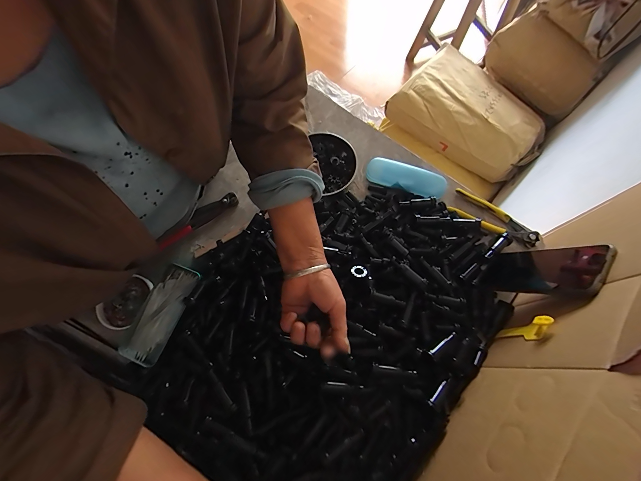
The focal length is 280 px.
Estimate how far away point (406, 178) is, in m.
0.508
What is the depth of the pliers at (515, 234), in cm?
50.3
